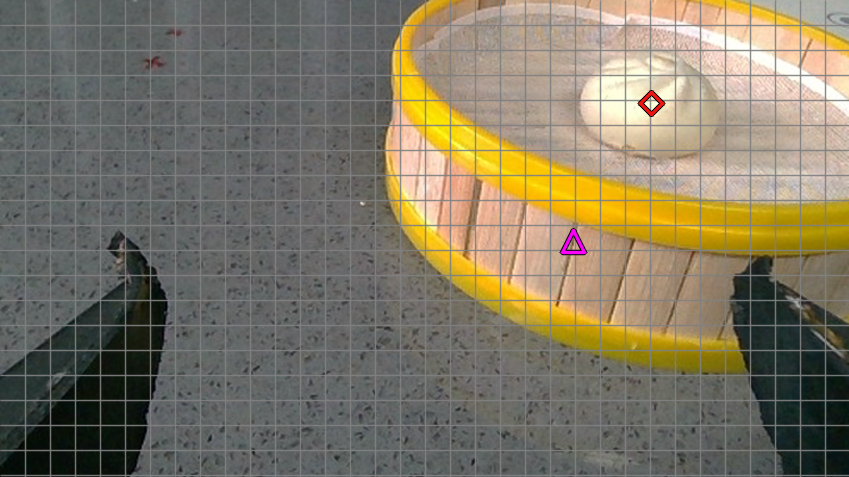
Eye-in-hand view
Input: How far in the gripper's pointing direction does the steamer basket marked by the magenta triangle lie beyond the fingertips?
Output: Approximately 9.9 centimetres.
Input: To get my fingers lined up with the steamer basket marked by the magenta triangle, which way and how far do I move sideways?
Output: Right by 5.3 centimetres.
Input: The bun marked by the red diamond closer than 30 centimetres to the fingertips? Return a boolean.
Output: True
